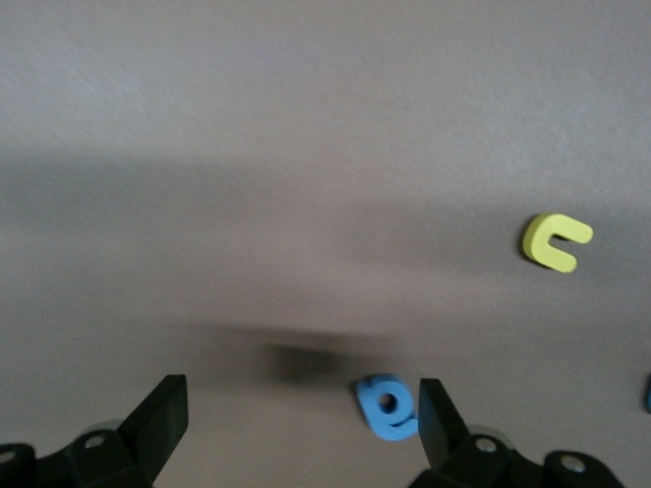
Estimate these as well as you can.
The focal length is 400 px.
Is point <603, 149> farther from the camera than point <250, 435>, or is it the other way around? point <250, 435>
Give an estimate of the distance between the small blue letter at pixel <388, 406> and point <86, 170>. approx. 7.0 in
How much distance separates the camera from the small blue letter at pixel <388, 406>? approx. 7.7 in
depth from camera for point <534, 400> approx. 7.7 in
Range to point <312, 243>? approx. 7.0 in
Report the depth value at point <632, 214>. approx. 6.9 in
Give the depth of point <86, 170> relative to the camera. approx. 6.8 in
